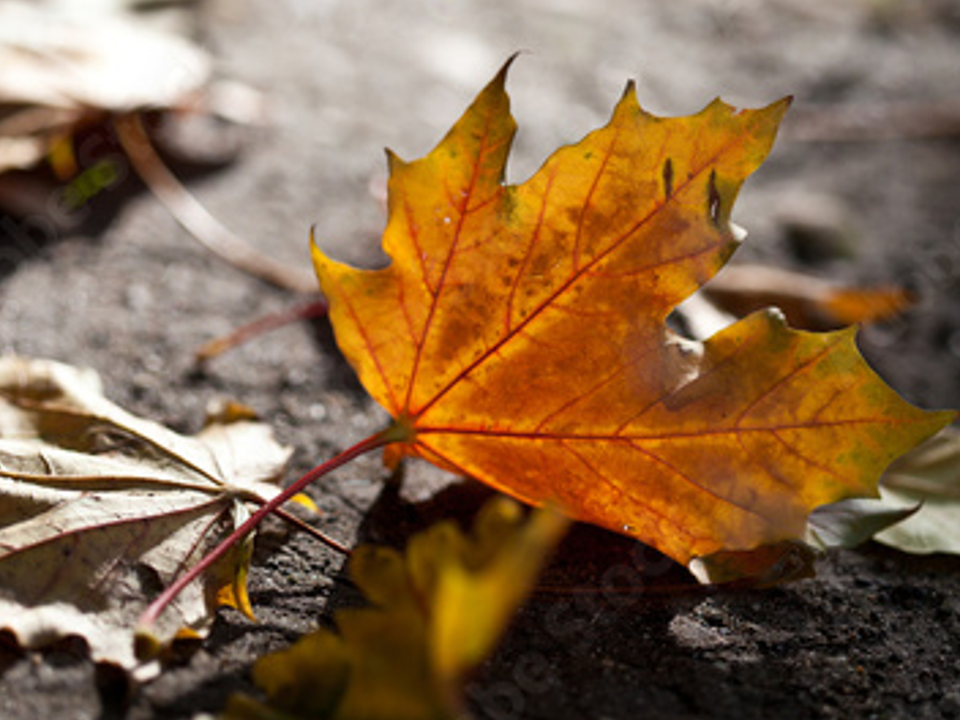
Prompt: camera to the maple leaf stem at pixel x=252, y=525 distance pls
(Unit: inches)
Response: 11.4

